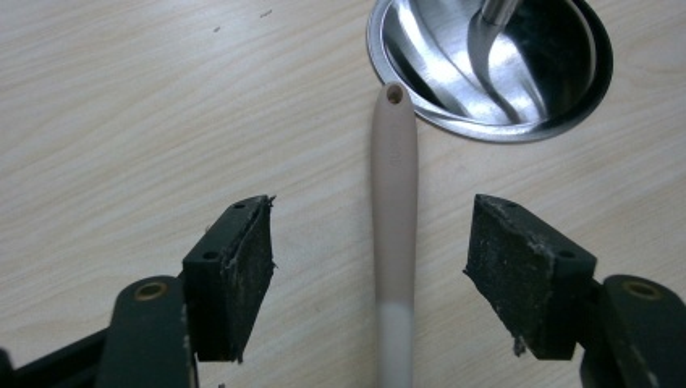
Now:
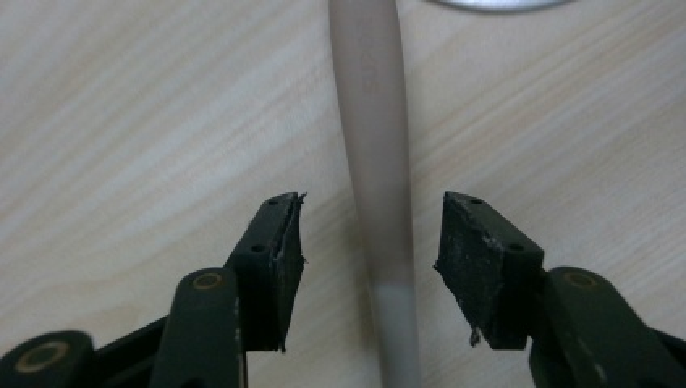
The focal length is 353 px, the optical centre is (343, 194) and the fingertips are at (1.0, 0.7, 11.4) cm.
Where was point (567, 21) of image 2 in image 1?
[546, 147]
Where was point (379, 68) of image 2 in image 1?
[402, 152]
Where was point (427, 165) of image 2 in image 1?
[429, 230]
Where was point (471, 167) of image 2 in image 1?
[464, 236]
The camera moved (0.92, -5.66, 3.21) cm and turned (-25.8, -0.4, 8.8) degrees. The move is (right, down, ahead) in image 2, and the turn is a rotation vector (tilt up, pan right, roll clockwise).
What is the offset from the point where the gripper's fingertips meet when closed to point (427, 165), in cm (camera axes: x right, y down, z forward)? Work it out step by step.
Match in image 1: (429, 230)
Lens distortion: small
Without the rotation = (429, 230) rotated by (25.8, 0.4, -8.8) degrees = (429, 51)
Disparity in y = 51 - 165 = -114 px
Pixels from centre = 51 - 194 = -143 px
Depth = (focal length · move down - pixels from centre · move ahead) / disparity = (353 · (-5.66) - (-143) · 3.21) / (-114) = (-1997.98 - (-459.03)) / (-114) = -1538.95 / (-114) = 13.5 cm
Right of the camera = (x - centre x) · depth / focal length = (427 - 343) · 13.5 / 353 = 3.2 cm
Down from the camera = (y - centre y) · depth / focal length = (165 - 194) · 13.5 / 353 = -1.1 cm
From the fingertips = (right, down, depth) - fingertips = (3.2, -1.1, 13.5) - (1.0, 0.7, 11.4) = (2.2, -1.8, 2.1) cm
Is that point where the fingertips would close? no
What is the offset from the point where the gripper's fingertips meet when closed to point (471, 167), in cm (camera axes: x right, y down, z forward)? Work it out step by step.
Match in image 1: (464, 236)
Lens distortion: small
Without the rotation = (464, 236) rotated by (25.8, 0.4, -8.8) degrees = (467, 52)
Disparity in y = 52 - 167 = -115 px
Pixels from centre = 52 - 194 = -142 px
Depth = (focal length · move down - pixels from centre · move ahead) / disparity = (353 · (-5.66) - (-142) · 3.21) / (-115) = (-1997.98 - (-455.82)) / (-115) = -1542.16 / (-115) = 13.4 cm
Right of the camera = (x - centre x) · depth / focal length = (471 - 343) · 13.4 / 353 = 4.9 cm
Down from the camera = (y - centre y) · depth / focal length = (167 - 194) · 13.4 / 353 = -1.0 cm
From the fingertips = (right, down, depth) - fingertips = (4.9, -1.0, 13.4) - (1.0, 0.7, 11.4) = (3.9, -1.7, 2.0) cm
Is that point where the fingertips would close? no
